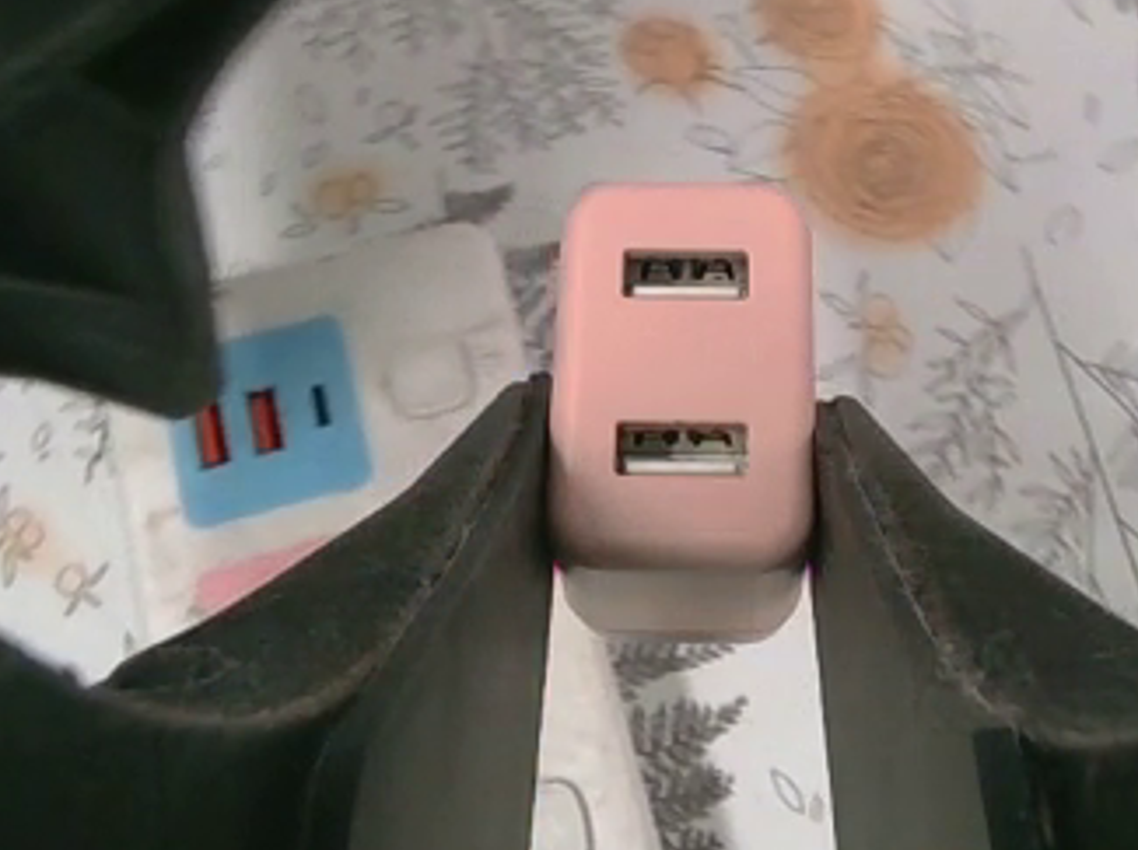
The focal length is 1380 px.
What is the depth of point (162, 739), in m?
0.043
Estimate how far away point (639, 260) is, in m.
0.137
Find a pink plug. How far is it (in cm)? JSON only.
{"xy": [681, 323], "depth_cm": 13.3}
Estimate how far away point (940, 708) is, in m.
0.065
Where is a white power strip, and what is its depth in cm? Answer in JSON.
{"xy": [369, 355], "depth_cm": 26.1}
